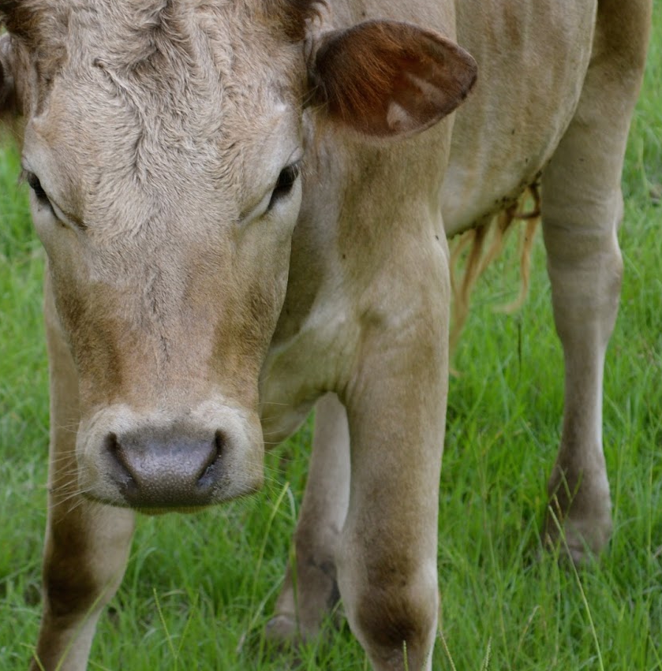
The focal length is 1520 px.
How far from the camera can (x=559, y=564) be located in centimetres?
359

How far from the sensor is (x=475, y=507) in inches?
145

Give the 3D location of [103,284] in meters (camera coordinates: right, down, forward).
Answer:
(-0.32, -0.07, 2.16)

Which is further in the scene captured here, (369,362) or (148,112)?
(369,362)

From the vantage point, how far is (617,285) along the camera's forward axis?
3974 millimetres

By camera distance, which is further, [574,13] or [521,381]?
[521,381]

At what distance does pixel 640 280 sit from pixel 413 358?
189 cm

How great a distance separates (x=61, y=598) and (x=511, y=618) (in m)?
0.97

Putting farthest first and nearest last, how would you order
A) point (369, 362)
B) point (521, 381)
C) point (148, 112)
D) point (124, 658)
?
point (521, 381)
point (124, 658)
point (369, 362)
point (148, 112)

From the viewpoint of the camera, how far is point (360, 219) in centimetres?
264

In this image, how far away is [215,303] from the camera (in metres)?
2.16

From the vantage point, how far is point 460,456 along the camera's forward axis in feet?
12.8

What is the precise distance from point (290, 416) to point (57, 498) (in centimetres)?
55

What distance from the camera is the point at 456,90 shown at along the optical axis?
2.45 metres

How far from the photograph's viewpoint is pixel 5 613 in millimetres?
3422

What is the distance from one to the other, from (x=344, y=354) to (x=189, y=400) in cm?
65

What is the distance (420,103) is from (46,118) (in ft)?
2.03

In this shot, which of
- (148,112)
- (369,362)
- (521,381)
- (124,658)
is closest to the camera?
(148,112)

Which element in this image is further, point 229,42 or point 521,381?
point 521,381

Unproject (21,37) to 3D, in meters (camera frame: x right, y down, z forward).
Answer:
(-0.47, -0.46, 2.32)

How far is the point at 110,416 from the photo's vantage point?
216cm

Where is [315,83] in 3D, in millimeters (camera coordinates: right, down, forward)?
(-25, -398, 2403)

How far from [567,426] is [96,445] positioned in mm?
1940
